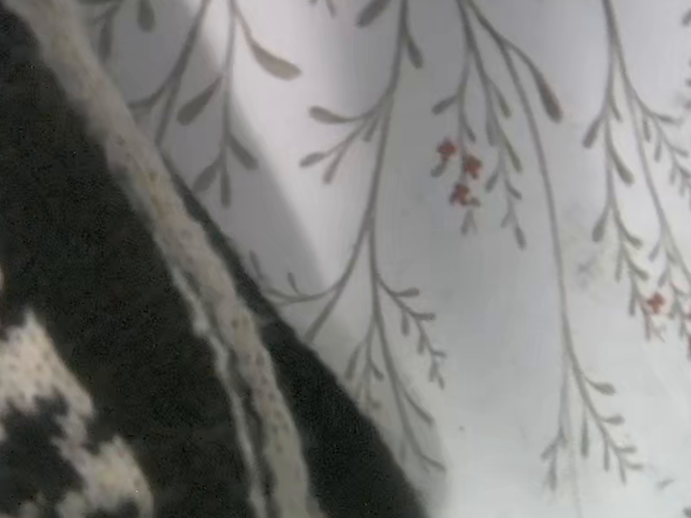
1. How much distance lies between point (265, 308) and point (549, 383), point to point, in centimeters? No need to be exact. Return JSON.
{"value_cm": 6}
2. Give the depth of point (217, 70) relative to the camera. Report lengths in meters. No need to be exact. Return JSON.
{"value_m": 0.11}
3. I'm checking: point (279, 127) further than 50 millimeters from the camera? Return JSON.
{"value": true}
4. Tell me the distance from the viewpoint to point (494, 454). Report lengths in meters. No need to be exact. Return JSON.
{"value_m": 0.14}
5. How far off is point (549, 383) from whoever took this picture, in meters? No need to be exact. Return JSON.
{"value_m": 0.14}
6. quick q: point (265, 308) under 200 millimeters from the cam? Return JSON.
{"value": true}
